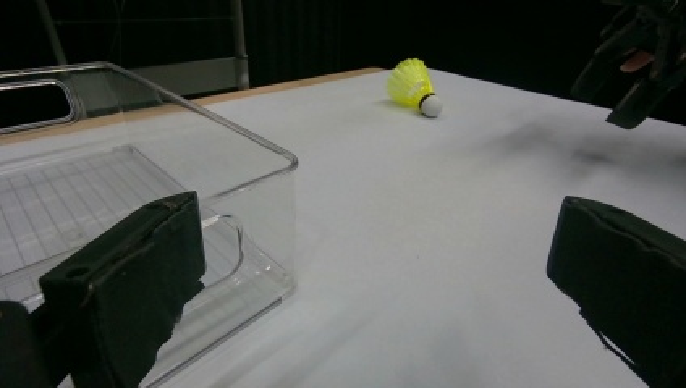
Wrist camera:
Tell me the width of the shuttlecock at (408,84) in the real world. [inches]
It measures about 2.0 inches.

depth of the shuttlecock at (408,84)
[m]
0.459 metres or so.

